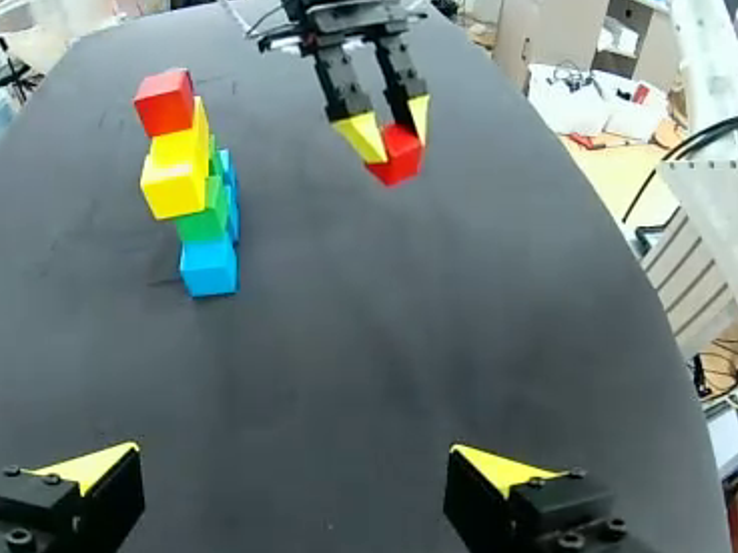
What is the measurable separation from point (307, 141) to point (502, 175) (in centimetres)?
18.1

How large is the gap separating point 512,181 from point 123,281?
0.34 m

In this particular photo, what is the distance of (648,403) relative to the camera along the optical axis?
0.24 m

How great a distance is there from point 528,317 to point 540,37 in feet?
6.49

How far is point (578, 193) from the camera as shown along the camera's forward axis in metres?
0.36

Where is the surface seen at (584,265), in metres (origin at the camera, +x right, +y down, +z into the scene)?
(0.176, -0.011, 0.311)

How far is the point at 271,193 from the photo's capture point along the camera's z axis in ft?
1.08

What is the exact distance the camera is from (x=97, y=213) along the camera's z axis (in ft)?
1.01

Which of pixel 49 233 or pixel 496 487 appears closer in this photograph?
pixel 496 487

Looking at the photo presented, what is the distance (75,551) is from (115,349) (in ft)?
0.71

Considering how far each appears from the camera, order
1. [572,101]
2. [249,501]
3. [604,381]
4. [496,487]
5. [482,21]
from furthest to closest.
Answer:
[482,21], [572,101], [604,381], [249,501], [496,487]

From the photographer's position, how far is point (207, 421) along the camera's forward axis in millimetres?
219

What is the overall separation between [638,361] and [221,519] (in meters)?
0.30

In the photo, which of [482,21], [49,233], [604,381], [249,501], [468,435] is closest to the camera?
[249,501]

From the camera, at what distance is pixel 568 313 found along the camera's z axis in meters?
0.28

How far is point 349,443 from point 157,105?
0.745 feet

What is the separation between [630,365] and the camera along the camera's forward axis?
0.857 ft

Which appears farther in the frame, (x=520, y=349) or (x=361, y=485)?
(x=520, y=349)

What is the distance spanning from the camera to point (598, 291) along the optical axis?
297 mm

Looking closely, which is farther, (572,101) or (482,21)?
(482,21)

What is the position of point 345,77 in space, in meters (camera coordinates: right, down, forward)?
(-0.011, -0.131, 0.255)

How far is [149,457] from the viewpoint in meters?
0.20

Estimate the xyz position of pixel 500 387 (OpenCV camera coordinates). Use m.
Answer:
(0.083, 0.067, 0.246)
